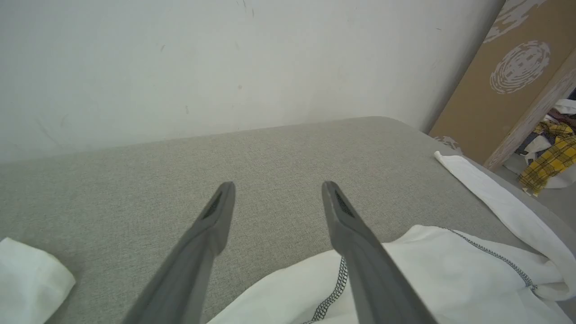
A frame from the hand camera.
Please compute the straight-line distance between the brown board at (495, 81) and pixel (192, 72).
1031 mm
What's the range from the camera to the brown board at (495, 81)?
788 mm
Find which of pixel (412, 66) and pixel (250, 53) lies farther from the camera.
Pixel (412, 66)
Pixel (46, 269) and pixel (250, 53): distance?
477 mm
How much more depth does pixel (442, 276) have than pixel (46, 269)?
37 mm
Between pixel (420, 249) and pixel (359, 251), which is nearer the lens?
Pixel (359, 251)
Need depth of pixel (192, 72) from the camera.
470 mm
